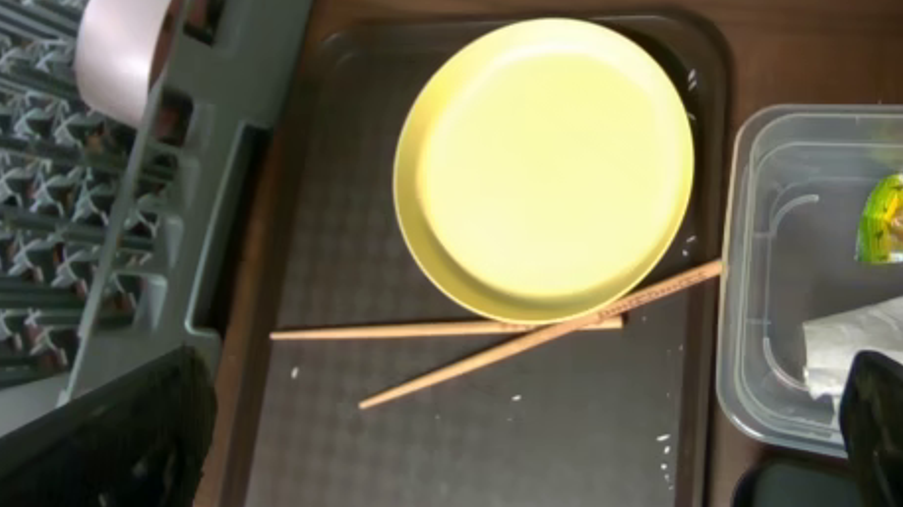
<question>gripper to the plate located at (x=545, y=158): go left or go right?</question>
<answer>right</answer>
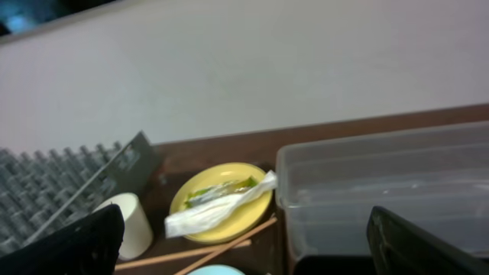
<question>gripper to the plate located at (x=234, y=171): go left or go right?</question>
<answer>left</answer>
